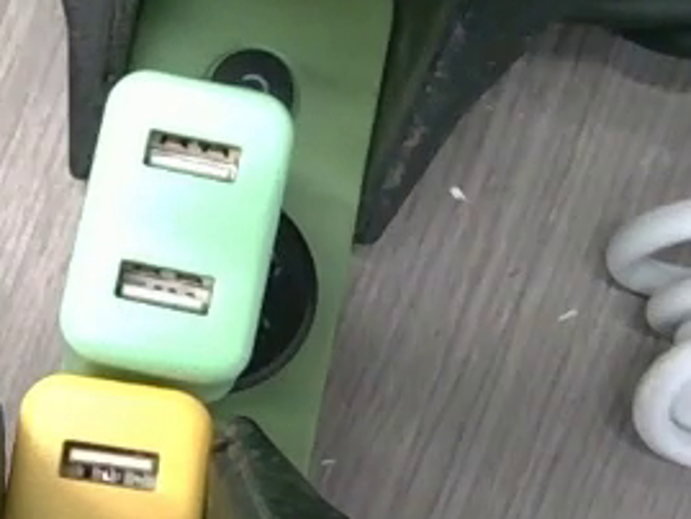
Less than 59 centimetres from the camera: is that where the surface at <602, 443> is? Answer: Yep
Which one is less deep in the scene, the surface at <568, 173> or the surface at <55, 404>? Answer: The surface at <55, 404>.
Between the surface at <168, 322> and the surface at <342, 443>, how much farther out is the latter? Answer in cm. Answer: Roughly 8.7 centimetres.
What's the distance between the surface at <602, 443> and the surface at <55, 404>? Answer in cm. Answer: About 13.5 centimetres.
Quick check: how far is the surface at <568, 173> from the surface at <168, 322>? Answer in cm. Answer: Straight line: 12.0 centimetres.
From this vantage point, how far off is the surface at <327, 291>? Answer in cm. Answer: 19.8 centimetres, roughly.
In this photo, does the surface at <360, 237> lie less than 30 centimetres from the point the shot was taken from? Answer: Yep
